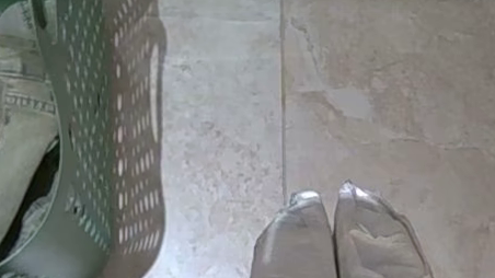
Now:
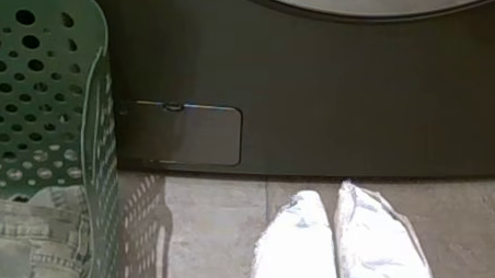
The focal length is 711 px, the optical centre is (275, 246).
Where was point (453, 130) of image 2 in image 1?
out of view
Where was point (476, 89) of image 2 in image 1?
out of view
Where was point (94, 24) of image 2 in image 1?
out of view
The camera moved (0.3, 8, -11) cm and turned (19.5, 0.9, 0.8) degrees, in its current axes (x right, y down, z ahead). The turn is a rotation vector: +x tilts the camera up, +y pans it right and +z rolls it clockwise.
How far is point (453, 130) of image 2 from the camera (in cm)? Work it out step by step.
Same point in image 1: out of view, so can't triangulate
Estimated depth ≈ 88.8 cm
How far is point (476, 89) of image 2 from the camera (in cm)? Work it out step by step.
Same point in image 1: out of view, so can't triangulate
Estimated depth ≈ 82.6 cm
